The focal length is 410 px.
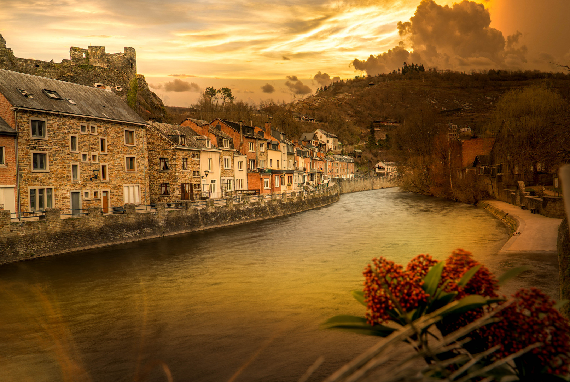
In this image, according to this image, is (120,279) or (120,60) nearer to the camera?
(120,279)

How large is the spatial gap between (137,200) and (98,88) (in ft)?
35.7

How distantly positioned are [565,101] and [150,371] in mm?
33915

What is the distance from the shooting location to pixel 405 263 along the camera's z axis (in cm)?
1952

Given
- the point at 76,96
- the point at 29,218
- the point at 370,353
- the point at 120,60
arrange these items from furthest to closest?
1. the point at 120,60
2. the point at 76,96
3. the point at 29,218
4. the point at 370,353

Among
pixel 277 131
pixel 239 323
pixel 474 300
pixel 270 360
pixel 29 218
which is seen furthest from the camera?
pixel 277 131

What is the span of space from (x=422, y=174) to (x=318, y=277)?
5404cm

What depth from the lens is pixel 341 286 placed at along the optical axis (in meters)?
16.0

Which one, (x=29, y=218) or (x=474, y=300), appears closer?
(x=474, y=300)

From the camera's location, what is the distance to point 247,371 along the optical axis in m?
9.17

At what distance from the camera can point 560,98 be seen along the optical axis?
38.8 meters

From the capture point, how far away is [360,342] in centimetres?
1056

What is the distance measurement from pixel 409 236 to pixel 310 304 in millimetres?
16072

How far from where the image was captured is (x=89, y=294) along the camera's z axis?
16.3 m

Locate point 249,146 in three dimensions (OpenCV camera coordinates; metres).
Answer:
(-4.66, -5.86, 53.75)

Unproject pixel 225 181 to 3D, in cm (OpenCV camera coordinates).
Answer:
(-688, -108, 4741)

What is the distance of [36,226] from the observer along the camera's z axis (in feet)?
73.6

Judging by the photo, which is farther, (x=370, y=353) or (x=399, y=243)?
(x=399, y=243)

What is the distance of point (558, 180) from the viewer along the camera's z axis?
33156 mm

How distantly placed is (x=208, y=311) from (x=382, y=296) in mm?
10488

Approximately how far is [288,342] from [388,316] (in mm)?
7034

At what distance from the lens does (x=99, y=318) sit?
13.4 meters

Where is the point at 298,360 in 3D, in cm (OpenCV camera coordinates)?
(33, 395, 958)
